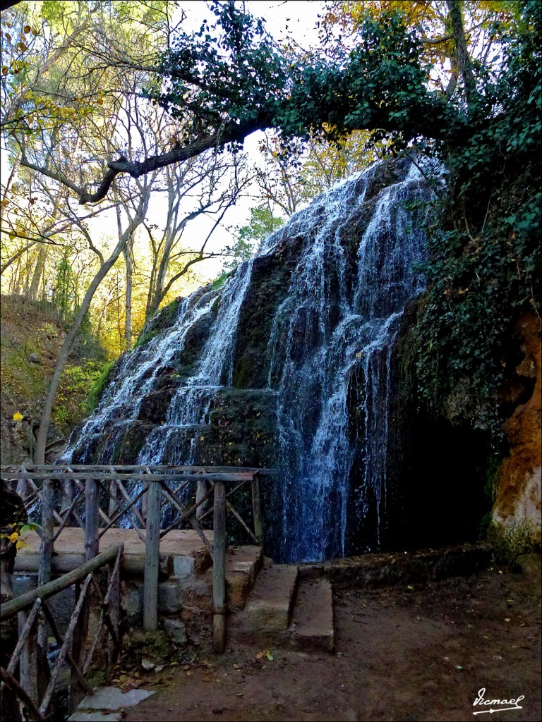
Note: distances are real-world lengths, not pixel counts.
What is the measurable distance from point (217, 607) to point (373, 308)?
749cm

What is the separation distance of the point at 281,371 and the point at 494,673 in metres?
6.64

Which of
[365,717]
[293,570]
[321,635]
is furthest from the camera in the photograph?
[293,570]

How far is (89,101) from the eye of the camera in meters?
9.66

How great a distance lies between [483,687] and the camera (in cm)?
388

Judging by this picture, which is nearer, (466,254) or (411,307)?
(466,254)

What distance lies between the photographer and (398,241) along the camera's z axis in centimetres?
1099

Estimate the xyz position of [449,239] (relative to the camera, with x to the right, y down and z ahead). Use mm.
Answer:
(2879, -1959, 7738)

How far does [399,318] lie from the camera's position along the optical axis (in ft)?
29.9

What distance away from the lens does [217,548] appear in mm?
4449

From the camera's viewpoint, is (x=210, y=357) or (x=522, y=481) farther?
(x=210, y=357)

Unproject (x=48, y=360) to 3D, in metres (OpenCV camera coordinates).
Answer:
(-8.62, -0.01, 18.62)

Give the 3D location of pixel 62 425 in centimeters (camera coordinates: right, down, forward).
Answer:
(-738, 228, 1702)

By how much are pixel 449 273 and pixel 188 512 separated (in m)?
5.31

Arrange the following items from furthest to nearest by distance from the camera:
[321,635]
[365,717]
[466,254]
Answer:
[466,254]
[321,635]
[365,717]

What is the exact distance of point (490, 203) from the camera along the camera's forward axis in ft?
24.6

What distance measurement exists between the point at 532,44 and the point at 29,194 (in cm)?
1222

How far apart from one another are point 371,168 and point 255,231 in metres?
8.98

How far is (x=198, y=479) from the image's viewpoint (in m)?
4.78

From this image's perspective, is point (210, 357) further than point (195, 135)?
Yes

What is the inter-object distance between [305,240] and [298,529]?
7.56m

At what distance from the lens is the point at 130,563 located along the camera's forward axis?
15.7 feet

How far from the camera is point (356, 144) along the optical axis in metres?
20.2
